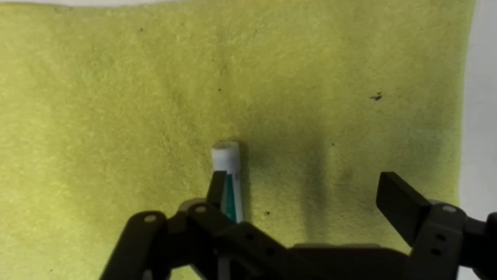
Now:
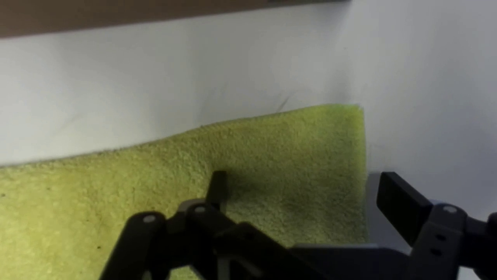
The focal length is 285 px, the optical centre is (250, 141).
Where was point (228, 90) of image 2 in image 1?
out of view
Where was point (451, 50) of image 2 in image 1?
out of view
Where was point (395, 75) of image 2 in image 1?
out of view
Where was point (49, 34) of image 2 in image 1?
out of view
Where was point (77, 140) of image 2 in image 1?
out of view
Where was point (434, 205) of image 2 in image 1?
on the gripper
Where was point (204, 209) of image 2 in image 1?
on the gripper
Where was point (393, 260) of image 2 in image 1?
on the gripper
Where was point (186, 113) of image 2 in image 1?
out of view
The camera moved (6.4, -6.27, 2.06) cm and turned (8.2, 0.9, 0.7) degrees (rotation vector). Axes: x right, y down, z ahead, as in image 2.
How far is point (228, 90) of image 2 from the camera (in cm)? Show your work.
Same point in image 1: out of view, so can't triangulate
Depth ≈ 15.5 cm
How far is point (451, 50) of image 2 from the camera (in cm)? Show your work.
Same point in image 1: out of view, so can't triangulate
Depth ≈ 15.3 cm
